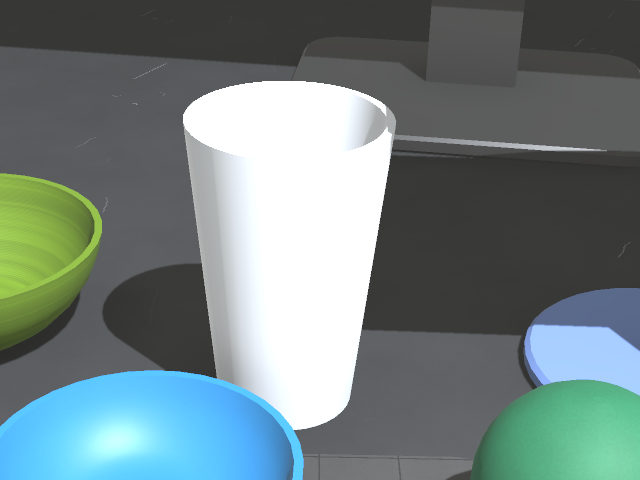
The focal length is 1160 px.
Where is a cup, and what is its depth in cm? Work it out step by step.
Position in the image: (288, 234)
Edge pixels: (198, 237), (371, 267)
Apparent size = sqrt((371 - 198)**2 + (267 - 237)**2) = 176 px
Real size ~ 6.1 cm
Depth = focal length * real size / apparent size = 1160 * 6.1 / 176 = 40.2 cm
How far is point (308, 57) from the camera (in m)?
0.753
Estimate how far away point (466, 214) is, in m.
0.581
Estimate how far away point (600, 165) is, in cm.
63.6
